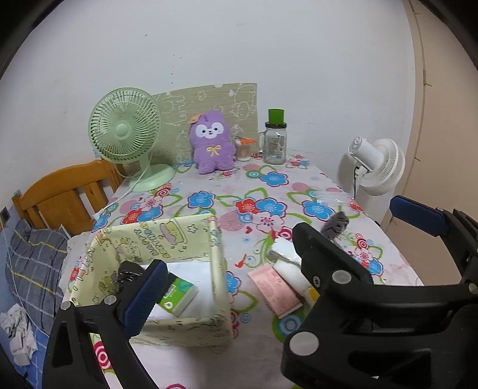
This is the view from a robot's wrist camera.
In a horizontally flipped, selfie-style version of this photo, is the green fan on the left or right?
right
Would the purple plush toy need a longer hook than the green fan to pull it in to the camera?
yes
With x growing to the right, is centre_x minus the green fan's x greater than zero?
yes
If you crop this photo from the bottom edge upward, is the pink soft packet at pixel [276, 292] the last of the two to be cut away, compared with the green fan?
no
